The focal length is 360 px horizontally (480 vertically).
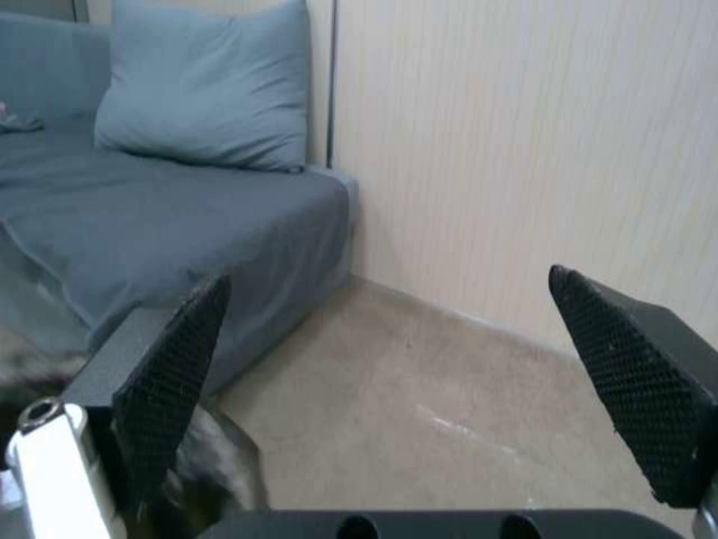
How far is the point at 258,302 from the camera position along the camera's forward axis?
0.82 m

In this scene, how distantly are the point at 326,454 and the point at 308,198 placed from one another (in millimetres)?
519

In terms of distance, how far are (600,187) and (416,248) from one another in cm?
54.7

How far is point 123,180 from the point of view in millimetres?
942

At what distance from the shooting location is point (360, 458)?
29.82 inches

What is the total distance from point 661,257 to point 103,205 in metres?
1.35

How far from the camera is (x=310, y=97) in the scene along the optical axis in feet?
4.28

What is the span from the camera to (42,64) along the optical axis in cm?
145.6

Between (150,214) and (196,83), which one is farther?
(196,83)

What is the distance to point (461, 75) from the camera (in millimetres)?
1054

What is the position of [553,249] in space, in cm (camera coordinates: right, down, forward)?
(55.4, -4.3, 105.8)

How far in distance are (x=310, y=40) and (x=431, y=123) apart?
483 millimetres

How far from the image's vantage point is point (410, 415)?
0.86 metres

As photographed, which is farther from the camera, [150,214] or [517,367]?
[517,367]

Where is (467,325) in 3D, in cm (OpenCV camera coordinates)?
(34.7, 13.8, 120.9)

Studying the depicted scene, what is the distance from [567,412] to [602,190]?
0.45 metres

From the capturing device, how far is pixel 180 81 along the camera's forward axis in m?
1.18

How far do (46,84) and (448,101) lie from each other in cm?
159.2

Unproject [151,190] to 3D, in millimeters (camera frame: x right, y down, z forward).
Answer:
(-525, -148, 906)

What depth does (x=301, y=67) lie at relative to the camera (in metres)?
1.24
